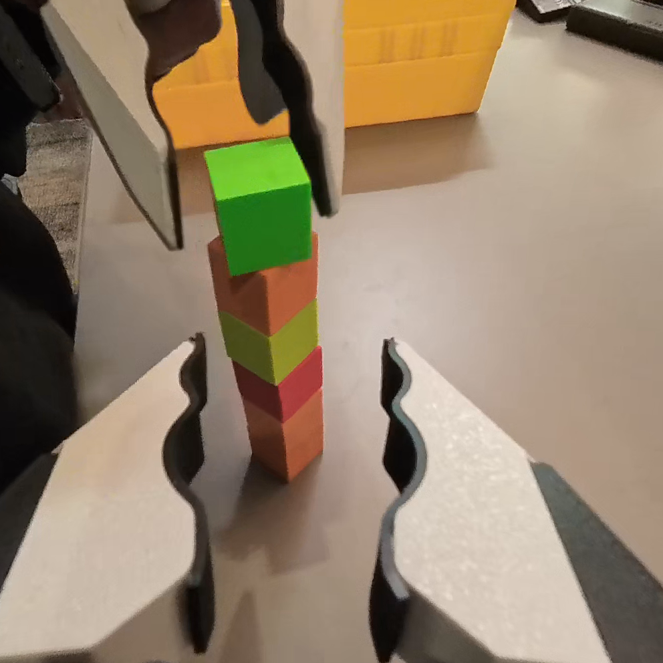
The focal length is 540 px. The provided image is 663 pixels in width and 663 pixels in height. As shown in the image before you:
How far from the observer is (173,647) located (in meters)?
0.066

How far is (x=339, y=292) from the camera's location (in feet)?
1.119

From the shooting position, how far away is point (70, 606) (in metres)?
0.062

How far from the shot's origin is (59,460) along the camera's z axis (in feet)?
0.281

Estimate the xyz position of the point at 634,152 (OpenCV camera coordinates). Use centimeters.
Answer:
(23.0, -13.2, 44.9)

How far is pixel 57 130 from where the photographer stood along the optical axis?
1935 millimetres

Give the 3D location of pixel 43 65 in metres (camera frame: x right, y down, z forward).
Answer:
(-0.142, -0.127, 0.271)

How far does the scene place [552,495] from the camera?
0.085 m

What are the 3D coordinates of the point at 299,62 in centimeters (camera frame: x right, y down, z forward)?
(-1.0, -7.3, 16.0)

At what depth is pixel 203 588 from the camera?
2.76 inches

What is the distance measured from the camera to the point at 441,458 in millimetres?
91

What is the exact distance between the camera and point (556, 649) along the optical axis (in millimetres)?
61
